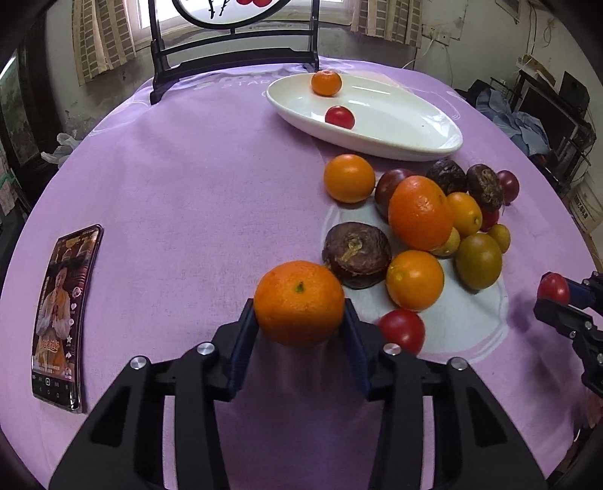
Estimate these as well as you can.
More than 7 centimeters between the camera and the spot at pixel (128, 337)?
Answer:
Yes
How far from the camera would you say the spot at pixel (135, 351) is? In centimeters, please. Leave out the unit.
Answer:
10.6
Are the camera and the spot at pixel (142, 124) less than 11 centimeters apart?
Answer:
No
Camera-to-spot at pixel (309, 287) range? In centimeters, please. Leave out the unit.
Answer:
10.0
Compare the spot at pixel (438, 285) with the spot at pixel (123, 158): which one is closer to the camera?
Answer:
spot at pixel (438, 285)
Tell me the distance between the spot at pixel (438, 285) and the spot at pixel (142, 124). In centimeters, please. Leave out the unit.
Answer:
40.9
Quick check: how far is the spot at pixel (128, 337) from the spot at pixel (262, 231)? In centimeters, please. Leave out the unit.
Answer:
11.7
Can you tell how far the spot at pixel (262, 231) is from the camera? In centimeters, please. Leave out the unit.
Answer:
15.7
